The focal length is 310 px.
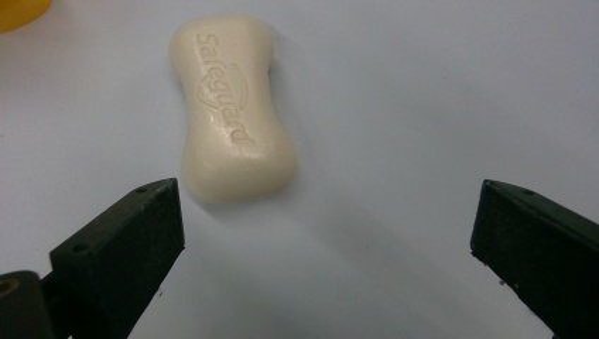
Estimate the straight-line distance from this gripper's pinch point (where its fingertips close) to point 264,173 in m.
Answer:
0.03

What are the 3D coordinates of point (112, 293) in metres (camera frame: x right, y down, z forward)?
(-0.038, 0.025, 0.062)

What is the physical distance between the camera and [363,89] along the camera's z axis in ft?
0.56

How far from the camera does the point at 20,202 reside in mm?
146

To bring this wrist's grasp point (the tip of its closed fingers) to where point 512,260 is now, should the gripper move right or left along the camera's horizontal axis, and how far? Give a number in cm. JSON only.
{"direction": "right", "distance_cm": 4.4}

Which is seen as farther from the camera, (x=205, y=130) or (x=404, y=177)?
(x=404, y=177)

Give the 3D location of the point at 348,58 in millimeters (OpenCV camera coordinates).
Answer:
(28, -63, 175)

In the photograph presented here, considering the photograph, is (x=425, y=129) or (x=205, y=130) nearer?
(x=205, y=130)

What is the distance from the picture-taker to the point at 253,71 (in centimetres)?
14.0

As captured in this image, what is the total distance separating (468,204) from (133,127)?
17.7 centimetres

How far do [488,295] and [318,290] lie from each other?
8.2cm

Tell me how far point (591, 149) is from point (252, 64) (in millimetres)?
188

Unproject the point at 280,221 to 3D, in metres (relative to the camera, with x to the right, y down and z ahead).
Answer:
(-0.009, 0.025, 0.150)

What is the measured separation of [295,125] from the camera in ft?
0.54

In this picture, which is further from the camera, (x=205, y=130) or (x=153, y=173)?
(x=153, y=173)

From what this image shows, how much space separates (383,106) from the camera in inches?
6.63

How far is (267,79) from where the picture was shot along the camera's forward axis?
0.482 feet

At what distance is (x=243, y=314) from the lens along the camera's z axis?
0.455ft

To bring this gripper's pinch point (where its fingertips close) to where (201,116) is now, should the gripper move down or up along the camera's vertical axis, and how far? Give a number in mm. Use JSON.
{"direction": "up", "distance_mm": 29}

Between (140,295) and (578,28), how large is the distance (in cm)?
26.5

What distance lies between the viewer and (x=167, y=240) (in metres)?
0.08

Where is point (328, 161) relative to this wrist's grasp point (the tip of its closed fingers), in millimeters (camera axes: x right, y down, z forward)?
(6, -10, 47)

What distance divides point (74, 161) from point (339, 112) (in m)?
0.14

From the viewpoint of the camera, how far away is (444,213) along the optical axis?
0.15m
